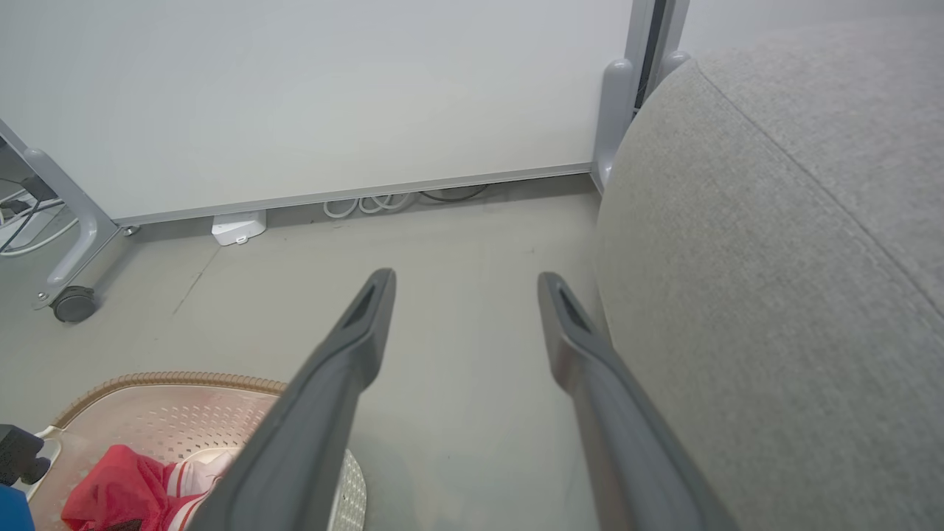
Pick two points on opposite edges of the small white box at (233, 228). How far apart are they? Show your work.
Real size ≈ 10.2 cm
Opposite edges: (211, 231), (266, 225)
Apparent size = sqrt((266 - 211)^2 + (231 - 225)^2) = 55 px
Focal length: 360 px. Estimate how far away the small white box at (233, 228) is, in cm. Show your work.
Depth = focal length * real size / apparent size = 360 * 10.2 / 55 = 66.8 cm
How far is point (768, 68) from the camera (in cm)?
20.5
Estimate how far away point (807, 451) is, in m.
0.120
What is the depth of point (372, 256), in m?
0.635
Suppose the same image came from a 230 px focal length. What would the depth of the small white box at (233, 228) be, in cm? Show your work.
Depth = focal length * real size / apparent size = 230 * 10.2 / 55 = 42.7 cm
